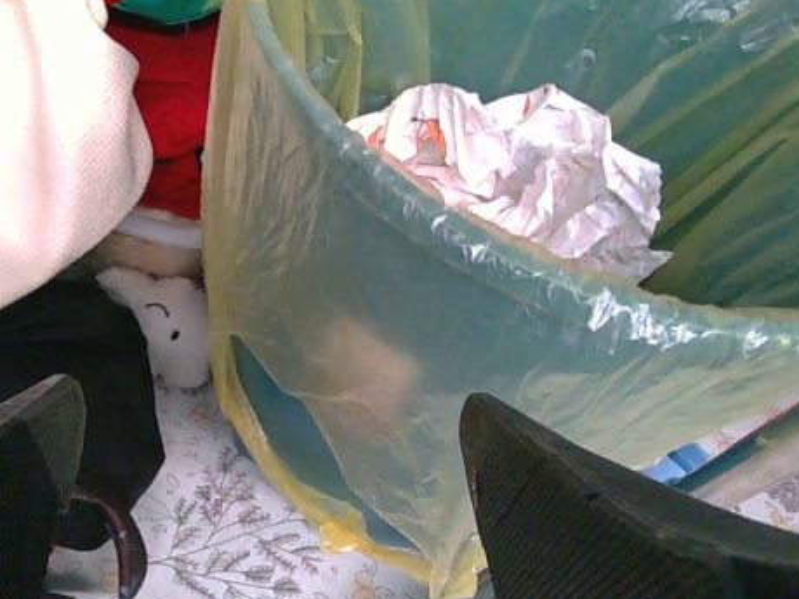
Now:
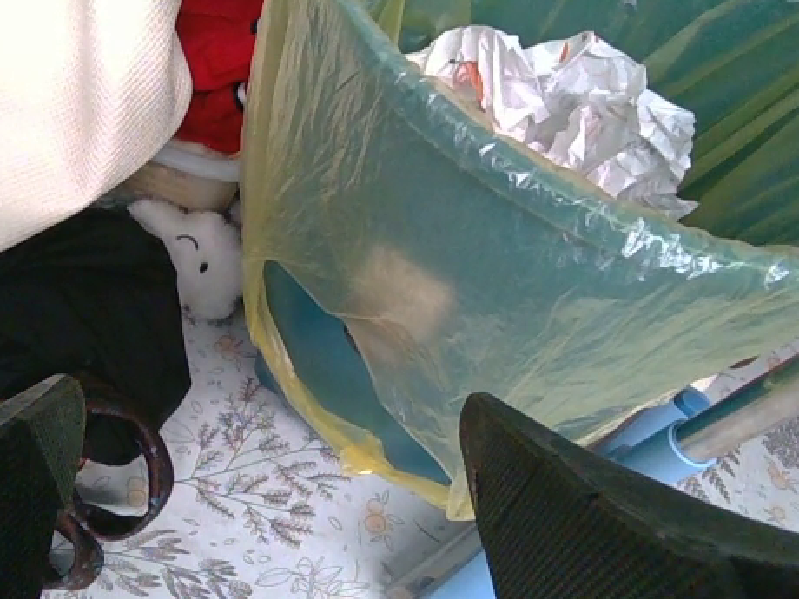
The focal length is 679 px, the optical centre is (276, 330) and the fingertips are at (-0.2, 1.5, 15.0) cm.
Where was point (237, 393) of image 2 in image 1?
[214, 463]
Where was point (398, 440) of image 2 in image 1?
[375, 518]
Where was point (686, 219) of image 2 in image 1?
[660, 273]
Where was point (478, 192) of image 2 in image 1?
[433, 265]
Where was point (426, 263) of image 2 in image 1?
[385, 340]
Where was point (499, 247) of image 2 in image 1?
[459, 322]
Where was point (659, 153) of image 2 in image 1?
[627, 206]
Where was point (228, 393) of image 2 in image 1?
[205, 464]
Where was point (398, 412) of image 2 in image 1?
[368, 495]
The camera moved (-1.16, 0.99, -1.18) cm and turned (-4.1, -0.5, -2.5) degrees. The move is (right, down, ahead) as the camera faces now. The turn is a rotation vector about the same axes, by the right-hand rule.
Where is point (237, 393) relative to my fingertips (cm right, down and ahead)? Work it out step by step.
In image 1: (214, 463)
Lens distortion: small
With the camera's turn undone = (214, 463) rotated by (4.1, 0.5, 2.5) degrees = (216, 410)
Shift in x = 216 - 237 = -21 px
Pixels from centre = 216 - 276 = -60 px
Depth = (focal length · move right - pixels from centre · move ahead) / shift = (679 · (-1.16) - (-60) · (-1.18)) / (-21) = (-787.64 - 70.8) / (-21) = -858.44 / (-21) = 40.9 cm
Right of the camera = (x - centre x) · depth / focal length = (237 - 276) · 40.9 / 679 = -2.3 cm
Down from the camera = (y - centre y) · depth / focal length = (393 - 330) · 40.9 / 679 = 3.8 cm
Offset = (right, down, depth) - fingertips = (-2.3, 3.8, 40.9) - (-0.2, 1.5, 15.0) = (-2.1, 2.3, 25.9) cm
If I closed now, would that point be between the fingertips? no
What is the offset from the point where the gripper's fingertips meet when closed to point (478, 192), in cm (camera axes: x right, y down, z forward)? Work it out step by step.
In image 1: (433, 265)
Lens distortion: small
With the camera's turn undone = (433, 265) rotated by (4.1, 0.5, 2.5) degrees = (445, 223)
Shift in x = 445 - 478 = -33 px
Pixels from centre = 445 - 276 = 169 px
Depth = (focal length · move right - pixels from centre · move ahead) / shift = (679 · (-1.16) - 169 · (-1.18)) / (-33) = (-787.64 - (-199.42)) / (-33) = -588.22 / (-33) = 17.8 cm
Right of the camera = (x - centre x) · depth / focal length = (478 - 276) · 17.8 / 679 = 5.3 cm
Down from the camera = (y - centre y) · depth / focal length = (192 - 330) · 17.8 / 679 = -3.6 cm
Offset = (right, down, depth) - fingertips = (5.3, -3.6, 17.8) - (-0.2, 1.5, 15.0) = (5.5, -5.1, 2.8) cm
If I closed now, would that point be between the fingertips? no
